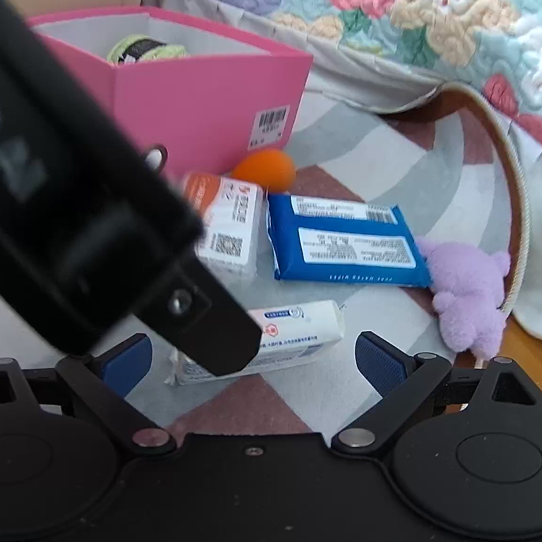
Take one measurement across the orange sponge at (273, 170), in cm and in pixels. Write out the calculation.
Real size ≈ 4.4 cm
Edges: (243, 159), (295, 178)
Apparent size = √((295 − 243)² + (178 − 159)²) = 55 px
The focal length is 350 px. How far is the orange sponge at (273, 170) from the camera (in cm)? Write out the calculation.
Depth = focal length × real size ÷ apparent size = 350 × 4.4 ÷ 55 = 28.0 cm
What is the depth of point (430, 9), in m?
0.259
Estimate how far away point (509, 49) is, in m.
0.206
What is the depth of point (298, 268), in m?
0.224
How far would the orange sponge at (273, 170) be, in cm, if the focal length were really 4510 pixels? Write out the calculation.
Depth = focal length × real size ÷ apparent size = 4510 × 4.4 ÷ 55 = 360.8 cm
